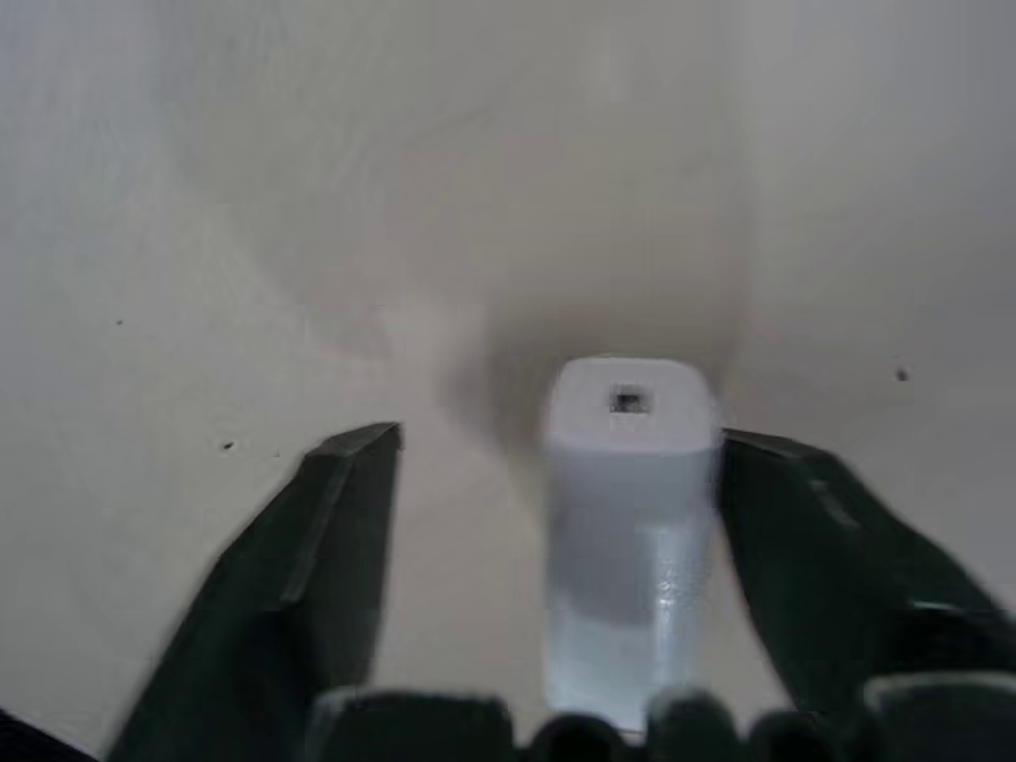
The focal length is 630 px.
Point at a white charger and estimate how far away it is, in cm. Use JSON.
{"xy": [632, 435], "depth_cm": 8.9}
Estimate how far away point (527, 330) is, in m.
0.113
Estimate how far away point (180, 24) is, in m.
0.103
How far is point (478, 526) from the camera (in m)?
0.128
